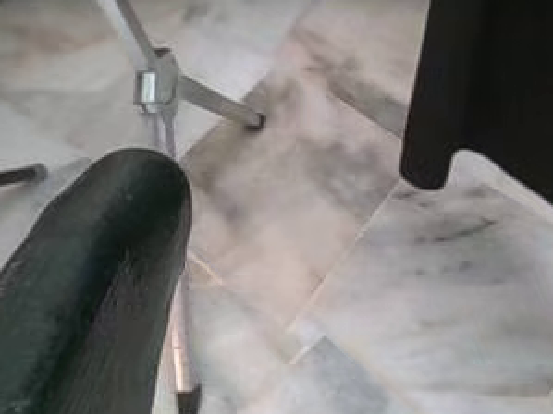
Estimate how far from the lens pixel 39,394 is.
0.062 m
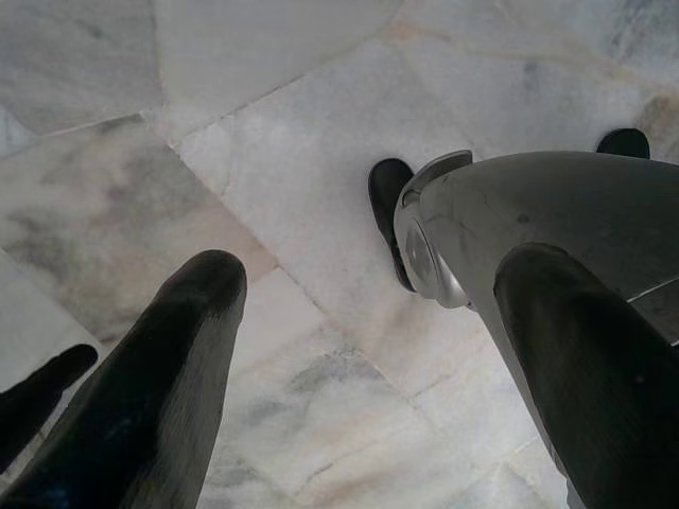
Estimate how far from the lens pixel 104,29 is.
0.534 m
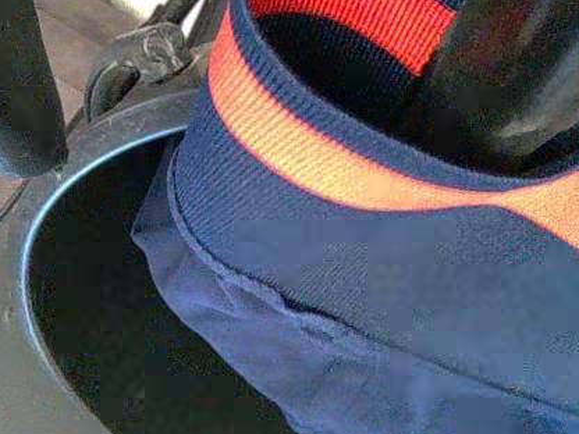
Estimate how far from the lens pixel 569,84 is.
0.068 m
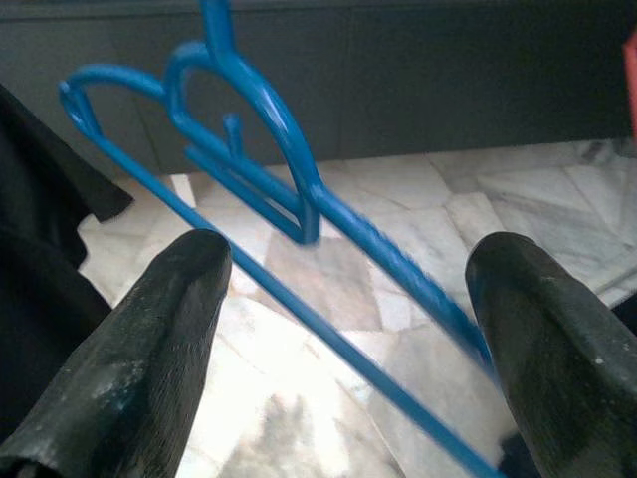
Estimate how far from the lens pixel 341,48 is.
0.625 m
